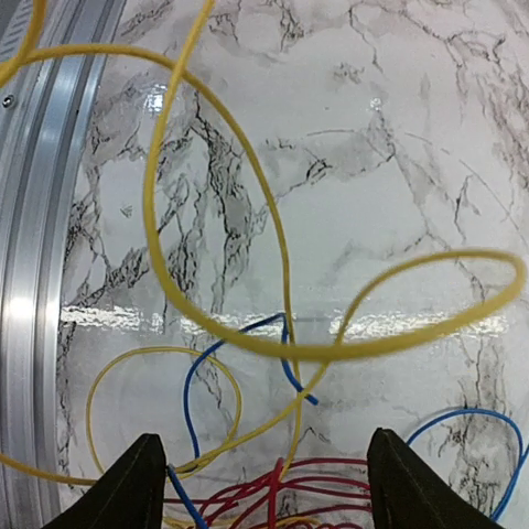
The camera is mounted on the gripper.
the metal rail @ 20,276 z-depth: 185 mm
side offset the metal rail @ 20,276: 138 mm to the left
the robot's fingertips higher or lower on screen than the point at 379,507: higher
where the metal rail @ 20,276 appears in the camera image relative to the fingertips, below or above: above
